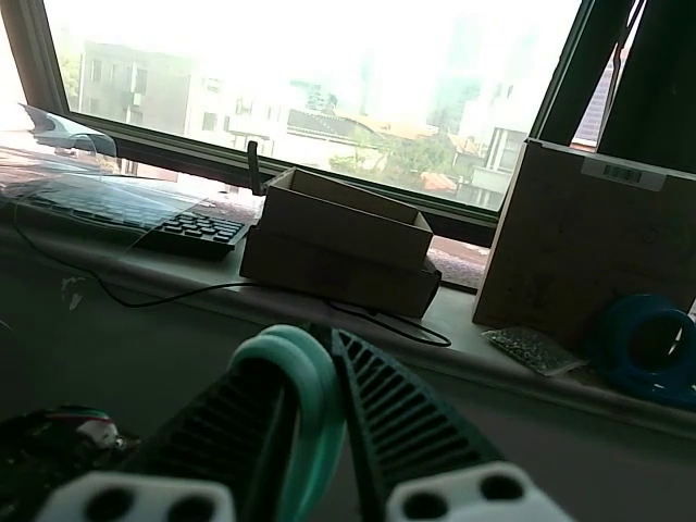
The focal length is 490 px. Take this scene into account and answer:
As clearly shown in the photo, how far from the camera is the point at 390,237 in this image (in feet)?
1.546

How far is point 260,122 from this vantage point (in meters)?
0.939

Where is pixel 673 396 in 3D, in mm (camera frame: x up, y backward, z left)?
(-134, -461, -308)

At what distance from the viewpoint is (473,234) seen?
84.7 centimetres

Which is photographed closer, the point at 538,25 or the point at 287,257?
the point at 287,257

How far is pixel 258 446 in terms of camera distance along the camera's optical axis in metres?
0.090

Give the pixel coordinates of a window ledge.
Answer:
(479, 360)

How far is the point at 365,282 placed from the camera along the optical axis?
0.492m

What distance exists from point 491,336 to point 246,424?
44.3 cm

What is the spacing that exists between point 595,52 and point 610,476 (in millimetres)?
559

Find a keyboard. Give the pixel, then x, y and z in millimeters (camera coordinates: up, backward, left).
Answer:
(164,223), at (33, -552, 199)

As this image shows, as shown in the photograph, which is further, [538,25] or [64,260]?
[538,25]

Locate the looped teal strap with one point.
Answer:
(315,393)

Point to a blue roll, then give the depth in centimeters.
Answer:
[647,348], 49.1 centimeters

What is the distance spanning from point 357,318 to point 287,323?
0.068m

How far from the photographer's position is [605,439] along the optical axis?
1.557 ft

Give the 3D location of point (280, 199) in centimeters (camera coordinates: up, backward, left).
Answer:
(4.9, -45.3, 5.8)

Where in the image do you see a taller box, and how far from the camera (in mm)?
(587, 240), 499 mm

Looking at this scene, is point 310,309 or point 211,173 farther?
point 211,173

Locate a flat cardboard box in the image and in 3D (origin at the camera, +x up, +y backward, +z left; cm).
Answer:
(343, 240), at (1.2, -47.2, 0.0)

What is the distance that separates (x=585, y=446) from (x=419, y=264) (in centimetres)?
23.7

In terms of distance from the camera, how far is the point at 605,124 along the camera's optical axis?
0.647 m

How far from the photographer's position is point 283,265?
483mm
